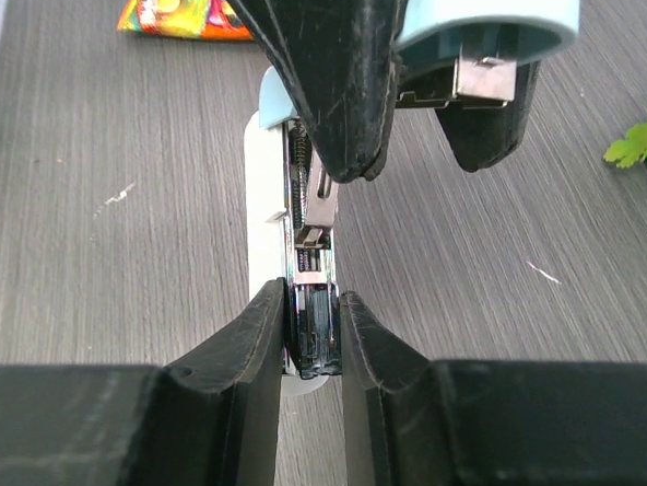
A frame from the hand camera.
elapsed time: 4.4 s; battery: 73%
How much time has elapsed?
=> 4.4 seconds
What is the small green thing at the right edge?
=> It looks like part of a green leaf.
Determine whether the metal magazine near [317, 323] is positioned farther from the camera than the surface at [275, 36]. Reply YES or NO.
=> YES
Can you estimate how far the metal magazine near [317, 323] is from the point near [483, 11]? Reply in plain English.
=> Going straight from the point near [483, 11] to the metal magazine near [317, 323] covers 97 mm.
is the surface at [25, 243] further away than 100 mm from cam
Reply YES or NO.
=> YES
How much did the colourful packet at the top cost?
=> I can't tell from the photo.
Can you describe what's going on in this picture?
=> A gripper's dark fingers are closed around part of an open stapler on a grey wood-grain surface, with a colourful packet and a bit of green leaf at the edges.
